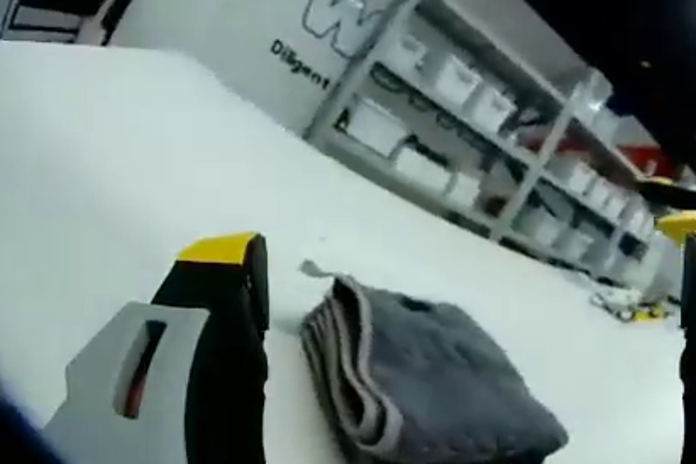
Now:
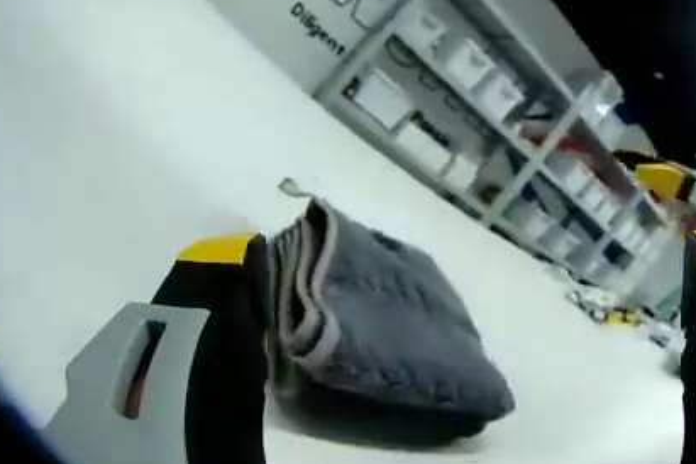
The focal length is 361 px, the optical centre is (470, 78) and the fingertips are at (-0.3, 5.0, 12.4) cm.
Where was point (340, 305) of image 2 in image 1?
[392, 387]
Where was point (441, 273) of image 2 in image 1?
[475, 324]
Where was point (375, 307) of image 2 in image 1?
[423, 379]
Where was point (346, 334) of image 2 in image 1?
[407, 417]
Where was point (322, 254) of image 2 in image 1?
[361, 337]
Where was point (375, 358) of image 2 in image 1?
[439, 432]
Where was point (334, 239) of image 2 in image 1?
[369, 318]
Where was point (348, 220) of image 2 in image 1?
[375, 292]
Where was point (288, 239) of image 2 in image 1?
[321, 320]
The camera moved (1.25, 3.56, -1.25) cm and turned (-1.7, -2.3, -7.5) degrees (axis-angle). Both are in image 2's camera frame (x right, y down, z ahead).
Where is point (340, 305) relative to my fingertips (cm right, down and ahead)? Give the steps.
In image 1: (392, 387)
Lens distortion: too large to triangulate
Depth by eye: about 16.2 cm
Right of the camera: about -7.2 cm
Down from the camera: about 12.6 cm
Offset = (right, down, depth) - fingertips = (-7.2, 12.6, 16.2) - (-0.3, 5.0, 12.4) = (-6.9, 7.6, 3.8) cm
If I closed now, would that point be between the fingertips? no
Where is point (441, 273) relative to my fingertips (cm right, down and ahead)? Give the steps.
In image 1: (475, 324)
Lens distortion: too large to triangulate
Depth by eye: about 28.4 cm
Right of the camera: about -2.6 cm
Down from the camera: about 17.2 cm
Offset = (right, down, depth) - fingertips = (-2.6, 17.2, 28.4) - (-0.3, 5.0, 12.4) = (-2.3, 12.2, 16.0) cm
If I closed now, would that point be between the fingertips? no
